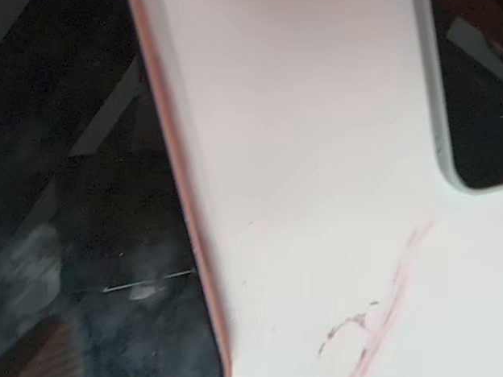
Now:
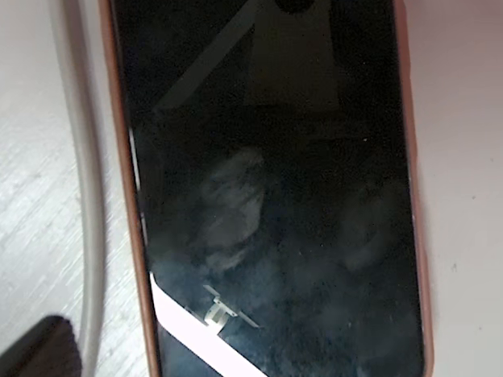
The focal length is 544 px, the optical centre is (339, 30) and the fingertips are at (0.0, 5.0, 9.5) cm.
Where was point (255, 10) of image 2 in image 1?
[34, 110]
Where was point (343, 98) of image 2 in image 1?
[119, 166]
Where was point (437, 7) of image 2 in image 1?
[196, 81]
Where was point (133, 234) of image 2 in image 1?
out of view
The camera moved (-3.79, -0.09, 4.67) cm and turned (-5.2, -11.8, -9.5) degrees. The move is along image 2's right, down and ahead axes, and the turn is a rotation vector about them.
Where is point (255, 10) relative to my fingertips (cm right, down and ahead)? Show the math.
In image 1: (34, 110)
Lens distortion: small
Without the rotation = (34, 110) rotated by (5.2, 11.8, 9.5) degrees = (164, 18)
Disparity in x = 164 - 255 = -91 px
Pixels from centre = 164 - 339 = -175 px
Depth = (focal length × move right - pixels from centre × move ahead) / disparity = (544 × (-3.79) - (-175) × 4.67) / (-91) = (-2061.76 - (-817.25)) / (-91) = -1244.51 / (-91) = 13.7 cm
Right of the camera = (x - centre x) × depth / focal length = (255 - 339) × 13.7 / 544 = -2.1 cm
Down from the camera = (y - centre y) × depth / focal length = (10 - 30) × 13.7 / 544 = -0.5 cm
Offset = (right, down, depth) - fingertips = (-2.1, -0.5, 13.7) - (0.0, 5.0, 9.5) = (-2.1, -5.5, 4.2) cm
If I closed now, would that point be between the fingertips? no
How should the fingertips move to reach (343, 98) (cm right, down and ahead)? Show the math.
In image 1: (119, 166)
Lens distortion: small
Without the rotation = (119, 166) rotated by (5.2, 11.8, 9.5) degrees = (229, 82)
Disparity in x = 229 - 343 = -114 px
Pixels from centre = 229 - 339 = -110 px
Depth = (focal length × move right - pixels from centre × move ahead) / disparity = (544 × (-3.79) - (-110) × 4.67) / (-114) = (-2061.76 - (-513.7)) / (-114) = -1548.06 / (-114) = 13.6 cm
Right of the camera = (x - centre x) × depth / focal length = (343 - 339) × 13.6 / 544 = 0.1 cm
Down from the camera = (y - centre y) × depth / focal length = (98 - 30) × 13.6 / 544 = 1.7 cm
Offset = (right, down, depth) - fingertips = (0.1, 1.7, 13.6) - (0.0, 5.0, 9.5) = (0.1, -3.3, 4.1) cm
If I closed now, would that point be between the fingertips? no
